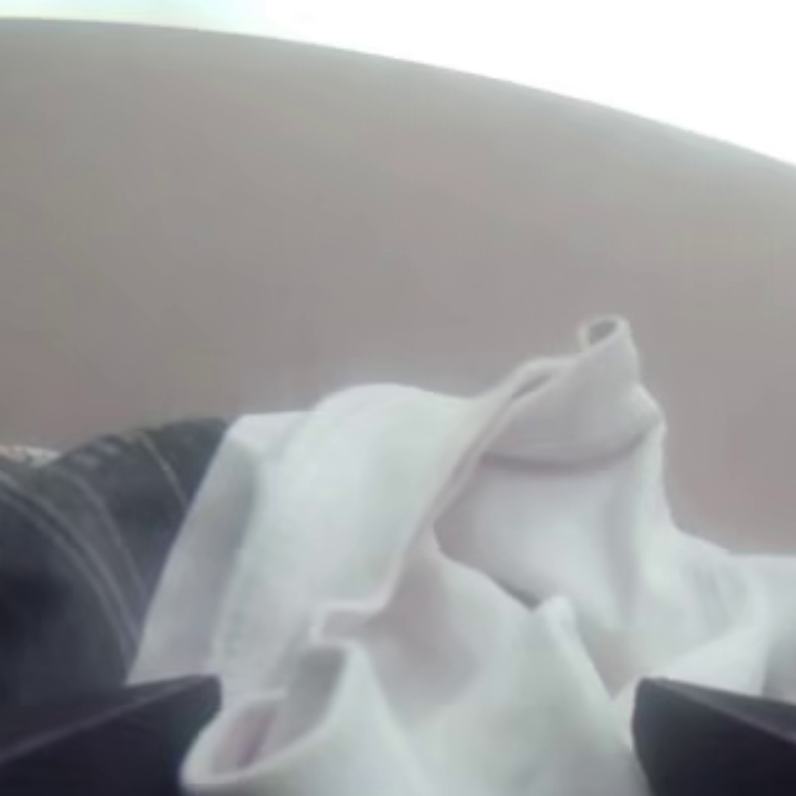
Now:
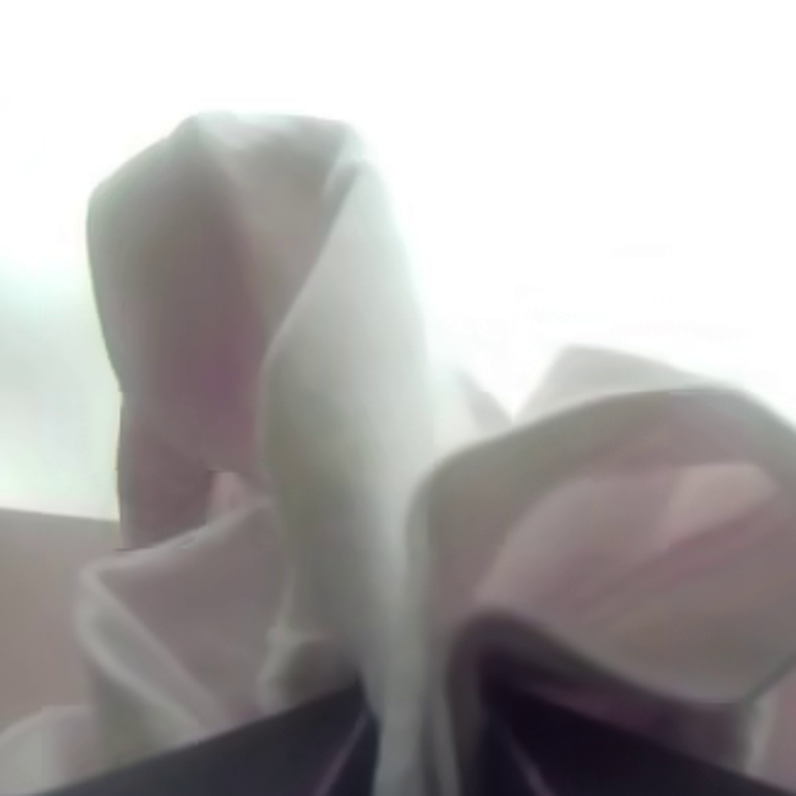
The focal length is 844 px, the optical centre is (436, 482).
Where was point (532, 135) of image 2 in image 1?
out of view
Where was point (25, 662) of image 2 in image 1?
[29, 201]
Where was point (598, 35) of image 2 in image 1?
out of view
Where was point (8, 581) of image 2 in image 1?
[27, 99]
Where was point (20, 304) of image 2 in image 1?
out of view
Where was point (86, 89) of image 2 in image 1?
out of view
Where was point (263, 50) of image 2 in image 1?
out of view
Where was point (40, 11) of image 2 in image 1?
out of view
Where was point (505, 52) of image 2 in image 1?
out of view
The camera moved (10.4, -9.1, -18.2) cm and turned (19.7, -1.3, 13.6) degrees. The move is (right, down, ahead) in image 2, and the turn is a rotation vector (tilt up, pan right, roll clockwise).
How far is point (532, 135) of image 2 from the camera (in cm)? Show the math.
Same point in image 1: out of view, so can't triangulate
Depth ≈ 40.8 cm
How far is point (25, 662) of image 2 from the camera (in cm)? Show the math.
Same point in image 1: (29, 201)
Lens distortion: too large to triangulate
Depth ≈ 54.4 cm
